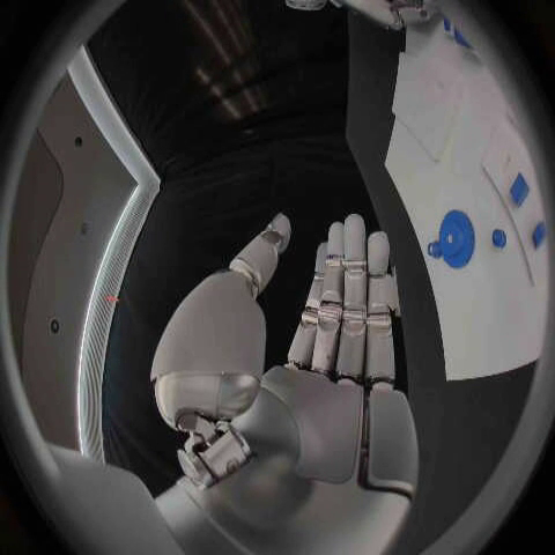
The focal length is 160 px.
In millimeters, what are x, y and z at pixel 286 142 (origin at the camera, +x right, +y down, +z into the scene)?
(43, -771, 974)

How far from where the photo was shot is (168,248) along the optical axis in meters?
1.029

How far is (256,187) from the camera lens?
0.919 meters

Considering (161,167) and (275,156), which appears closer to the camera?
(275,156)

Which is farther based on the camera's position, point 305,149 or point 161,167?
point 161,167

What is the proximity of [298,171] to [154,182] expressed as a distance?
73.51 inches

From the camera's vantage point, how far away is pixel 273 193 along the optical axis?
0.860 metres

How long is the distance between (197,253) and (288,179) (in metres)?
0.662

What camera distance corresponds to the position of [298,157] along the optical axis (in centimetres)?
89.8

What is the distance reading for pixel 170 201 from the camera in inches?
49.49

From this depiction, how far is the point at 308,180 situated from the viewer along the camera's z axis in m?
0.817

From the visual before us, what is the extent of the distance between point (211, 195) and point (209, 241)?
34.8 cm

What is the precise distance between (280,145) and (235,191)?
42.7 cm

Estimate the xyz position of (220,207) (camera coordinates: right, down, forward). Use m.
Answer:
(-0.396, -0.370, 0.961)

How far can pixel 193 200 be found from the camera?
110.3 cm

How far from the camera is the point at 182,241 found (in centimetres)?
98.9

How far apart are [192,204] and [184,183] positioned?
1.340 ft

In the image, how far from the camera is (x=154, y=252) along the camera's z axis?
3.568ft

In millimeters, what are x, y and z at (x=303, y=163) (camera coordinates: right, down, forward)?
(144, -561, 872)

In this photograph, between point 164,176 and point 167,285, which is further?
point 164,176

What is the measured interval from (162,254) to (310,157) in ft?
3.983
